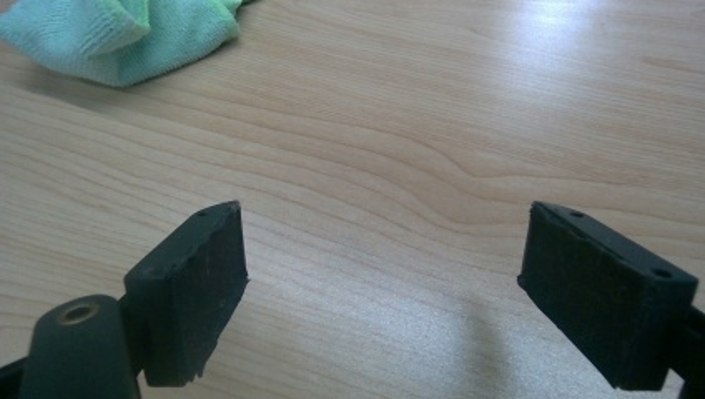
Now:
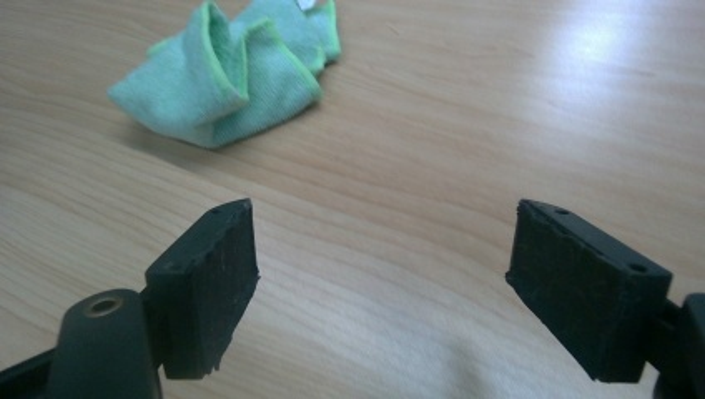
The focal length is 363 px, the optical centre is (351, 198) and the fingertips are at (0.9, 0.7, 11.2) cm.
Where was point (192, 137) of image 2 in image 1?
[90, 72]
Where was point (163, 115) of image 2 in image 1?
[55, 48]
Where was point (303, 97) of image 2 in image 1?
[217, 31]
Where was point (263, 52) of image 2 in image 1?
out of view
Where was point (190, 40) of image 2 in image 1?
out of view
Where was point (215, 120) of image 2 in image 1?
[115, 53]
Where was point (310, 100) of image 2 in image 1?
[225, 35]
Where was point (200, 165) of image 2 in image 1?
[108, 105]
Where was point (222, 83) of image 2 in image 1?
[113, 7]
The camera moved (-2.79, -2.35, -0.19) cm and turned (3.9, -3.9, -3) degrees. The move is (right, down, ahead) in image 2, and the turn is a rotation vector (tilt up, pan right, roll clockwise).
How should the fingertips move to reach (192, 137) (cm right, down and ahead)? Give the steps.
Match in image 1: (90, 72)
Lens distortion: small
Corrected for the turn = (90, 72) rotated by (-3.9, 3.9, 3) degrees = (137, 92)
Disparity in x = 137 − 192 = -55 px
Pixels from centre = 137 − 351 = -214 px
Depth = (focal length × move right − pixels from centre × move ahead) ÷ disparity = (363 × (-2.79) − (-214) × (-0.19)) ÷ (-55) = (-1012.77 − 40.66) ÷ (-55) = -1053.43 ÷ (-55) = 19.2 cm
Right of the camera ≈ -8.5 cm
Down from the camera ≈ -3.3 cm
Offset = (right, down, depth) − fingertips = (-8.5, -3.3, 19.2) − (0.9, 0.7, 11.2) = (-9.4, -4.0, 8.0) cm
Between the fingers? no
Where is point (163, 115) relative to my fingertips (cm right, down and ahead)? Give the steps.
Match in image 1: (55, 48)
Lens distortion: small
Corrected for the turn = (55, 48) rotated by (-3.9, 3.9, 3) degrees = (108, 69)
Disparity in x = 108 − 163 = -55 px
Pixels from centre = 108 − 351 = -243 px
Depth = (focal length × move right − pixels from centre × move ahead) ÷ disparity = (363 × (-2.79) − (-243) × (-0.19)) ÷ (-55) = (-1012.77 − 46.17) ÷ (-55) = -1058.94 ÷ (-55) = 19.3 cm
Right of the camera = (x − centre x) × depth ÷ focal length = (163 − 351) × 19.3 ÷ 363 = -10.0 cm
Down from the camera = (y − centre y) × depth ÷ focal length = (115 − 198) × 19.3 ÷ 363 = -4.4 cm
Offset = (right, down, depth) − fingertips = (-10.0, -4.4, 19.3) − (0.9, 0.7, 11.2) = (-10.9, -5.1, 8.1) cm
Between the fingers? no
